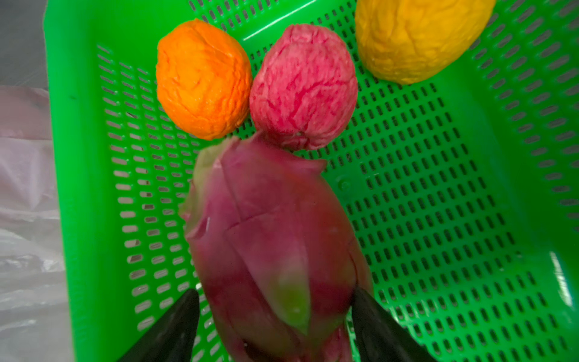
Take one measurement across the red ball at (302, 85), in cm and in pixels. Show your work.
Physical size ≈ 6.1 cm
Opposite edges: (261, 66), (353, 109)
Size in the image = √((353 − 261)² + (109 − 66)²) = 102 px
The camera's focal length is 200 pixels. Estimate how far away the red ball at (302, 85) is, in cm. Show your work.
Distance from the camera = focal length × physical size / size in the image = 200 × 6.1 / 102 = 12.0 cm
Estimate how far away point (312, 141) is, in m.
0.13
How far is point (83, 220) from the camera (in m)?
0.10
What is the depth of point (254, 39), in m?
0.19
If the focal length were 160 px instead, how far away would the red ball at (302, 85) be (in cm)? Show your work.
Distance from the camera = focal length × physical size / size in the image = 160 × 6.1 / 102 = 9.6 cm
